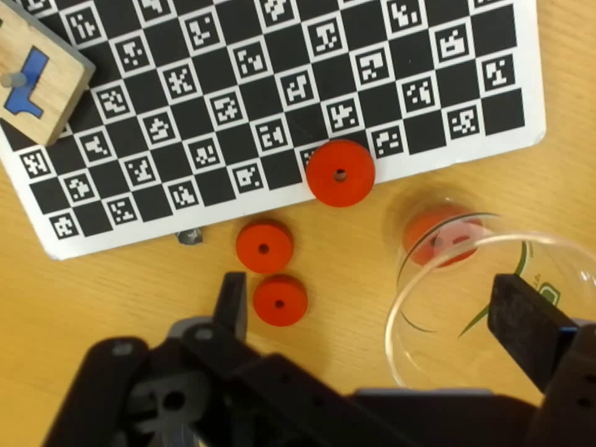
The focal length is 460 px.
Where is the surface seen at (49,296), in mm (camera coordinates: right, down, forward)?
(-179, 53, 322)

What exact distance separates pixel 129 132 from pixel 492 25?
19.7cm

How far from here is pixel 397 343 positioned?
327mm

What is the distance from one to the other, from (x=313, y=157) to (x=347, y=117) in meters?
0.03

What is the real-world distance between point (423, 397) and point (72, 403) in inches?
2.80

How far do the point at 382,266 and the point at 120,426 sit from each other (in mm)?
236

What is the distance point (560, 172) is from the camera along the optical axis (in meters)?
0.27

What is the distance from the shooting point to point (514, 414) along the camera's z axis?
9.0 centimetres

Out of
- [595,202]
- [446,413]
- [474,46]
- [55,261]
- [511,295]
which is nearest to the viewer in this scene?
[446,413]

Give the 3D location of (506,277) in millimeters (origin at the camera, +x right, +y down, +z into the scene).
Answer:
(68, 18, 151)

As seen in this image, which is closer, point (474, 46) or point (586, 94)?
point (474, 46)

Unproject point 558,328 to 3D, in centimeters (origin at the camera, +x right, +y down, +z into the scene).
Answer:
(7.1, 2.9, 12.6)

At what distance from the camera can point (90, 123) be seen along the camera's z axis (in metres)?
0.25

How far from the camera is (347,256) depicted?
0.984ft

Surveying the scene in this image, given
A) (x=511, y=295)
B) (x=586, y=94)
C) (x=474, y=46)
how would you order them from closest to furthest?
(x=511, y=295) → (x=474, y=46) → (x=586, y=94)

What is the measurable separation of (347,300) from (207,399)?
8.18 inches

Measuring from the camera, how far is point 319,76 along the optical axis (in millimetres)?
239

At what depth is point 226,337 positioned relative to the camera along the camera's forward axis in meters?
0.11

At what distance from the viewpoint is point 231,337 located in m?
0.11

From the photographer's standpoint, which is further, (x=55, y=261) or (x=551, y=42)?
(x=55, y=261)

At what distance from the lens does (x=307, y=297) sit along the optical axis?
0.31m

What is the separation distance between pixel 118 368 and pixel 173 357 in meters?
0.02
